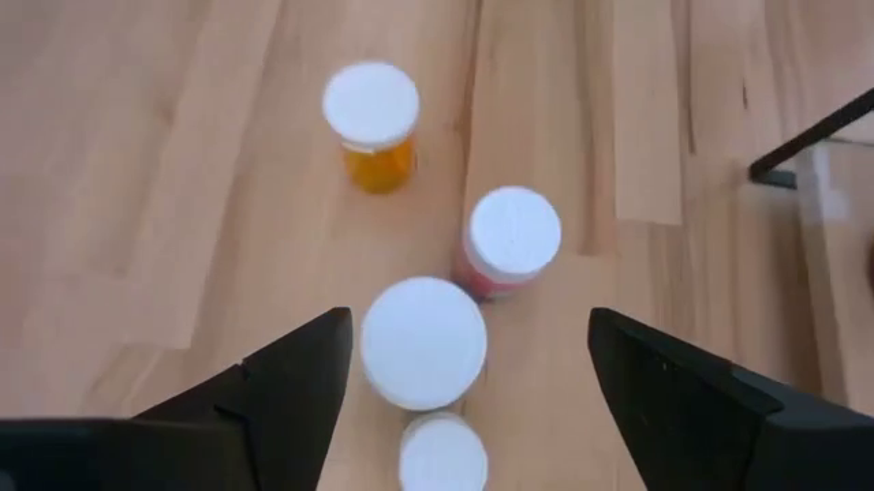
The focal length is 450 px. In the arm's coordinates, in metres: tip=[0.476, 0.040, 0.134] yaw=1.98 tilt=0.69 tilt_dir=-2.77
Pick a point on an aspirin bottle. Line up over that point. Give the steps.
Aspirin bottle: pixel (421, 343)
Where the gripper would land: (461, 344)
Gap right in the picture ≈ -0.014 m
Gap up in the picture ≈ 0.000 m
Picture right, in the arm's axes = (cos(yaw), sin(yaw)) = (cos(1.98), sin(1.98)) = (-0.398, 0.917)
Picture up, in the arm's axes = (-sin(yaw), cos(yaw)) = (-0.917, -0.398)
Move = gap right × picture right + gap up × picture up = -0.014 × (-0.398, 0.917) + 0.000 × (-0.917, -0.398) = (0.006, -0.013) m
Goal = tip + move = (0.476, 0.040) + (0.006, -0.013) = (0.482, 0.027) m
Length of the move = √(0.006² + (-0.013)²) = 0.014 m
Lined up before the move (within 0.02 m)? 0.014 < 0.02, so yes
